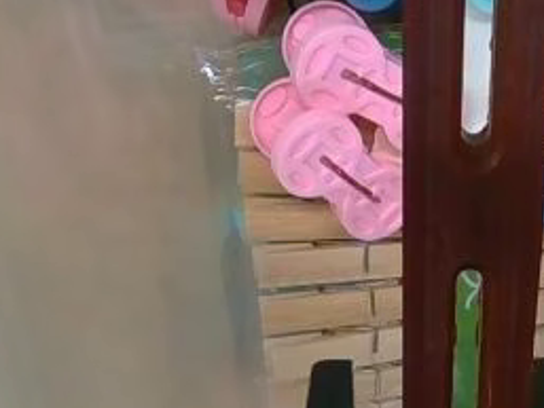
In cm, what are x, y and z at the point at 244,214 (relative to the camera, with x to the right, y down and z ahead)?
(-0.8, 0.4, 26.4)

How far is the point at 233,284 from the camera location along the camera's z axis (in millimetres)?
299

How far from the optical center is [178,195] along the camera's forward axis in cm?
28.3

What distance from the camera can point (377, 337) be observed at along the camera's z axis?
0.270 meters

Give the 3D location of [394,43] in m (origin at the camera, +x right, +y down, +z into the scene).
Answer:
(0.036, -0.046, 0.242)

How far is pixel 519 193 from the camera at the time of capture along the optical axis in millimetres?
118

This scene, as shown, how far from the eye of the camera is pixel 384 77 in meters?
0.227

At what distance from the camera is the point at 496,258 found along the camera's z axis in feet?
0.399

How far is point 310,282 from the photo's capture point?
0.265 m

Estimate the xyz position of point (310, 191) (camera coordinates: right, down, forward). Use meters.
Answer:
(0.011, -0.003, 0.231)

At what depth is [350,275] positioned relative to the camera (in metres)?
0.264

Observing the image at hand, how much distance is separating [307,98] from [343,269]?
6.2cm

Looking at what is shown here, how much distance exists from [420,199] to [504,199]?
12 mm

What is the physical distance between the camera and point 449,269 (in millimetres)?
123

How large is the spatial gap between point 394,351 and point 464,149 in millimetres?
163
